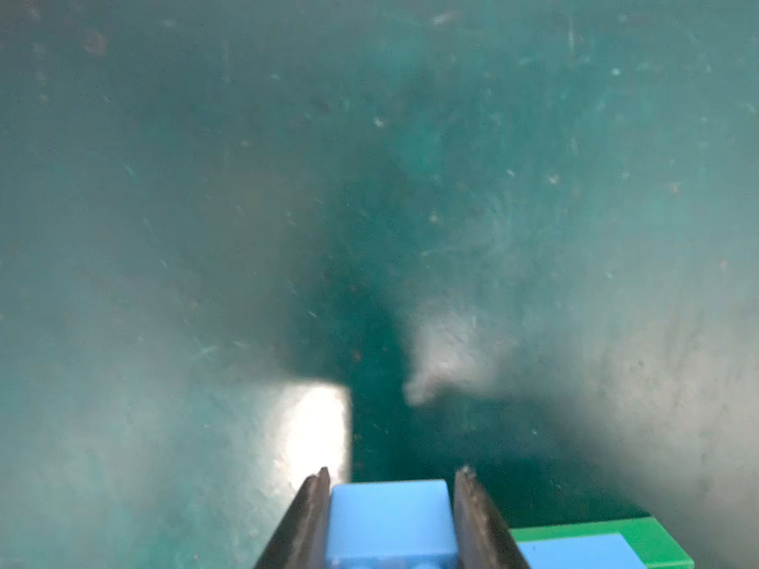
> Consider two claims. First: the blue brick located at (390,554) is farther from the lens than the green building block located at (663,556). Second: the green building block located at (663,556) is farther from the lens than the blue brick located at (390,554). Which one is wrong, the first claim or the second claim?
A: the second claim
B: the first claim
B
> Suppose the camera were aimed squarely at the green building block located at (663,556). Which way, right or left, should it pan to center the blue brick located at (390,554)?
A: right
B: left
B
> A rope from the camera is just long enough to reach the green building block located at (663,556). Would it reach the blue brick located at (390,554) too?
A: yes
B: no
A
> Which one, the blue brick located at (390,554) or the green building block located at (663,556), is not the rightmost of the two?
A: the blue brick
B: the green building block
A
